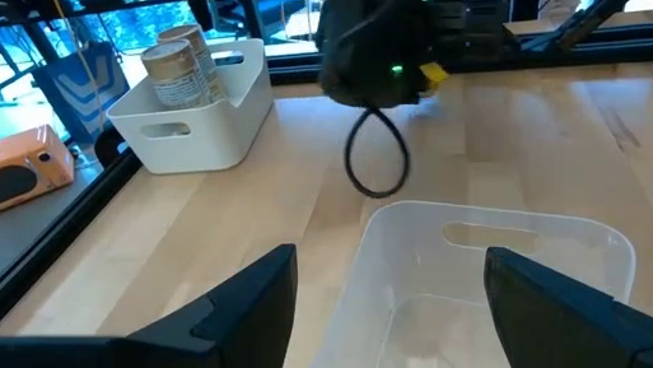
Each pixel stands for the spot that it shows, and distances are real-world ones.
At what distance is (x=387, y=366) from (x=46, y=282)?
1.046ft

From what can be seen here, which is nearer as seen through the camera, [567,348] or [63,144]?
[567,348]

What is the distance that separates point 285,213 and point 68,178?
2.338 meters

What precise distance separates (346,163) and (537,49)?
304 mm

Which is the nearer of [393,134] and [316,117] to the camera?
[393,134]

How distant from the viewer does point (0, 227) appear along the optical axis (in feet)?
6.834

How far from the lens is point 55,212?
2.111 meters

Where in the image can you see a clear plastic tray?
[442,330]

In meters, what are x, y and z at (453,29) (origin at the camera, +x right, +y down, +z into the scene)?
(0.106, -0.128, 0.341)

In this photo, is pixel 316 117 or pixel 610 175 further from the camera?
pixel 316 117

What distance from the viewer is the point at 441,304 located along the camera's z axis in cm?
28.4

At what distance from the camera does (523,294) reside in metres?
0.082

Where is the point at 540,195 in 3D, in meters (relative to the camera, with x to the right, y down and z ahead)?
(0.186, 0.010, 0.348)

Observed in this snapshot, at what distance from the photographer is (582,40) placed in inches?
19.65

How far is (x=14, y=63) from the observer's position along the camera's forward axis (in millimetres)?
3566

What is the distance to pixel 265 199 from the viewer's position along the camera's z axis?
1.367 ft

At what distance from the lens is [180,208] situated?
0.432m

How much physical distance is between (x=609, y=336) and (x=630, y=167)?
0.374m
